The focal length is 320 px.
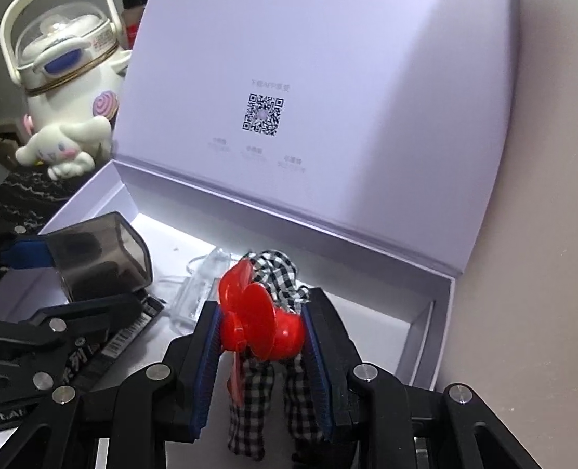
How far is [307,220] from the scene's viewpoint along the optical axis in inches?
6.03

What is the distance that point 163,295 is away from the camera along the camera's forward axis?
190mm

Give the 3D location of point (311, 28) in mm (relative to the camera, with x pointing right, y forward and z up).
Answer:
(13, 130, 98)

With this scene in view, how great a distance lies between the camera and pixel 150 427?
0.06 meters

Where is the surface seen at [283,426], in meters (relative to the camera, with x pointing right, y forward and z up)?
(-0.001, 0.143, -0.098)

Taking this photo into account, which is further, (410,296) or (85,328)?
(410,296)

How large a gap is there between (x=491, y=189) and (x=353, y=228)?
67mm

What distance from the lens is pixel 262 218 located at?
164 millimetres

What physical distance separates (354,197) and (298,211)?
0.03m

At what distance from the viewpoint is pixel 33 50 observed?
0.456 feet

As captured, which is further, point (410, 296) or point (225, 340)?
point (410, 296)

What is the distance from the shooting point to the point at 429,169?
126 mm

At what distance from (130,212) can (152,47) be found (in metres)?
0.12

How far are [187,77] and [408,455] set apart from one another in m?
0.19

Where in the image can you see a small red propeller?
[258, 318]

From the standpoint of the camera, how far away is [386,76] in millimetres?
124

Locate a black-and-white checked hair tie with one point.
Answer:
[268, 391]

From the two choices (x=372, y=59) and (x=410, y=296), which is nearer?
(x=372, y=59)

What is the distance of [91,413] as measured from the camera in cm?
6.0
